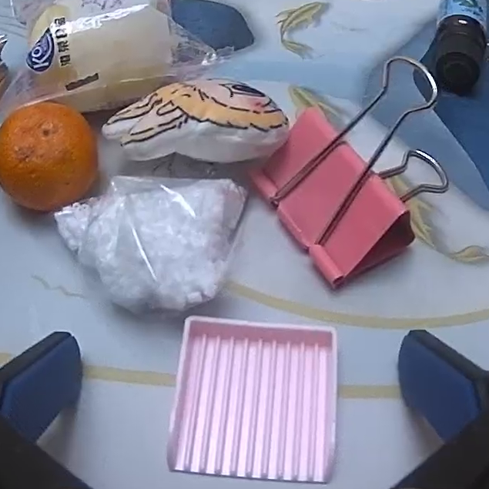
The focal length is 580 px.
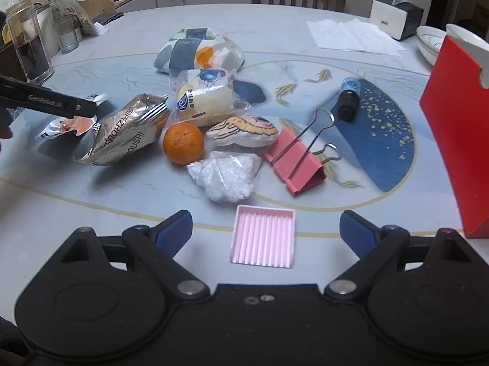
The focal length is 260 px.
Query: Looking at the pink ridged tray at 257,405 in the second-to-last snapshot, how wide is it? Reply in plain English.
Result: Just about 44 mm.
